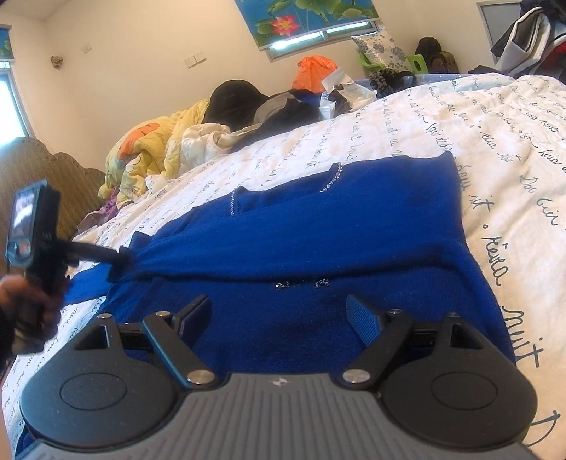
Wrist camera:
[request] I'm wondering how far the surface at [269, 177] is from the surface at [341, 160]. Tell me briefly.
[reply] They're about 12.8 cm apart.
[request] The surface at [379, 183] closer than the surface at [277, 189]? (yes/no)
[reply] yes
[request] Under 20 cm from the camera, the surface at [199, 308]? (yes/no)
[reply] yes
